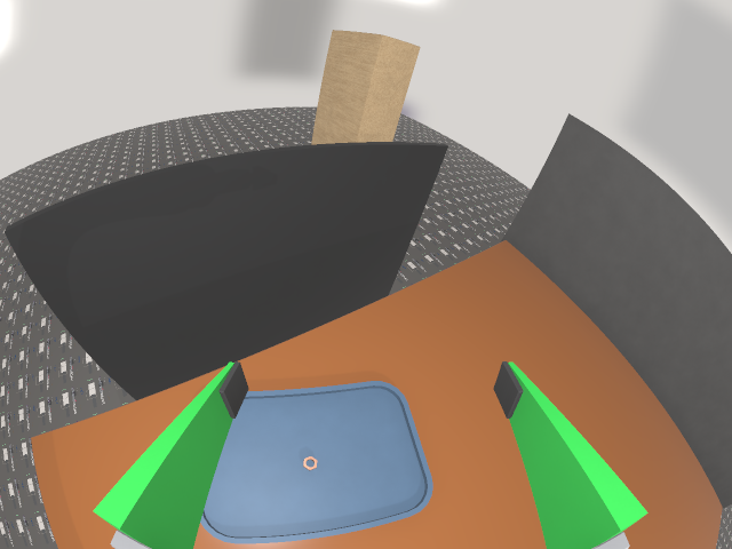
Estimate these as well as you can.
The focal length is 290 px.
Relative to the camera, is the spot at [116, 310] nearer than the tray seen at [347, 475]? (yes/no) No.
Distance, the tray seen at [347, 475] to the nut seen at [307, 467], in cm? 5.1 centimeters.
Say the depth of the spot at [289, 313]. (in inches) 39.0 inches.
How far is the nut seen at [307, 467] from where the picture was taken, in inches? 11.1 inches.
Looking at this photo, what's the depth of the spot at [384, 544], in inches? 9.2 inches.
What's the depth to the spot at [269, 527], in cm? 22.2 centimeters.
